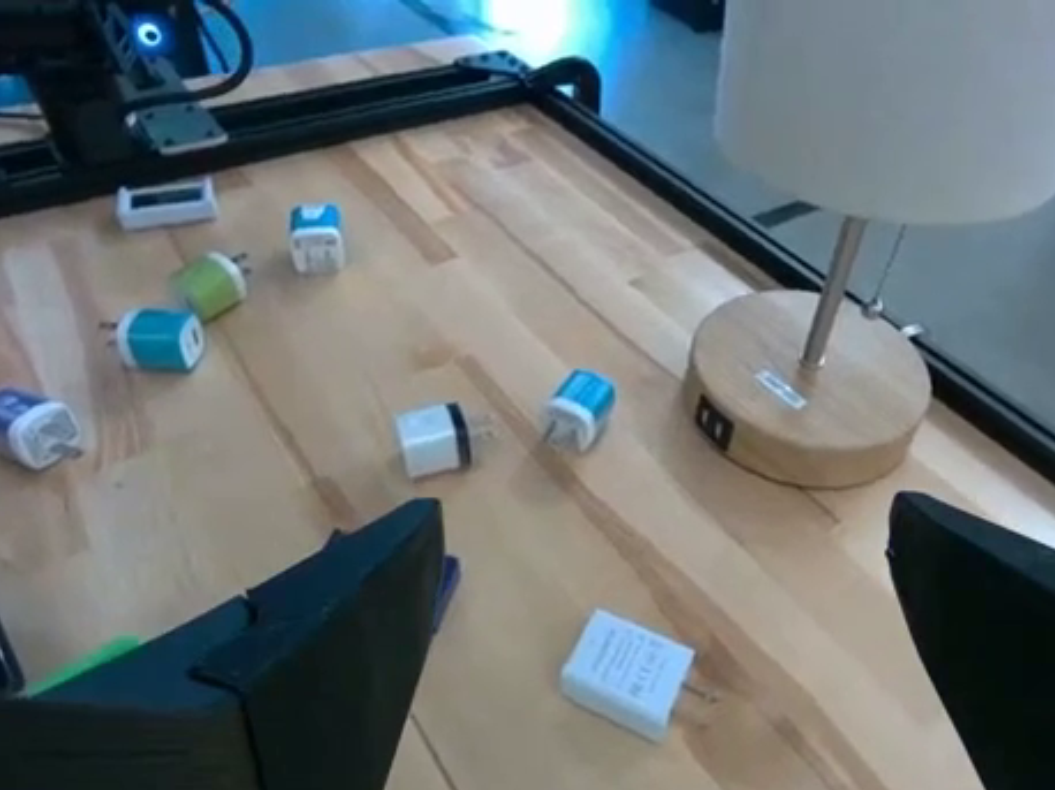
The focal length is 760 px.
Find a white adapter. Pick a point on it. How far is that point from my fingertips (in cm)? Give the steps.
Where the fingertips would meet: pixel (686, 538), depth ≈ 10.9 cm
White adapter: pixel (625, 669), depth ≈ 30.8 cm
Forward = object depth - fingertip depth = 30.8 - 10.9 = 19.9 cm
Right of the fingertips ≈ -0.6 cm
Down from the fingertips ≈ 8.7 cm
Straight-line distance = √(forward² + right² + down²) = √(19.9² + (-0.6)² + 8.7²) = 21.7 cm
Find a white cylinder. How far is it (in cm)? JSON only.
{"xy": [911, 104], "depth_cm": 26.2}
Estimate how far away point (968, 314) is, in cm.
212.3
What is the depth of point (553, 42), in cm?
317.8
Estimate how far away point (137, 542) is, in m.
0.355
